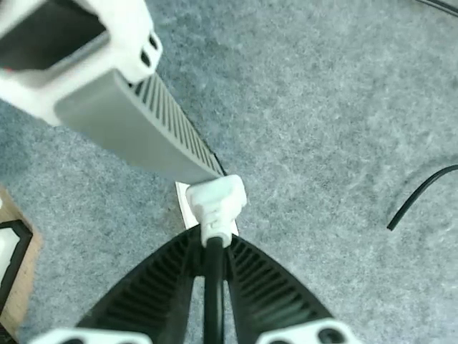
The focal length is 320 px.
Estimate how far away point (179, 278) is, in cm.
9.8
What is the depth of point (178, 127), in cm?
11.5
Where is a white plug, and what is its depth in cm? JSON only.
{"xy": [216, 199], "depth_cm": 12.4}
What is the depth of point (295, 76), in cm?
21.4
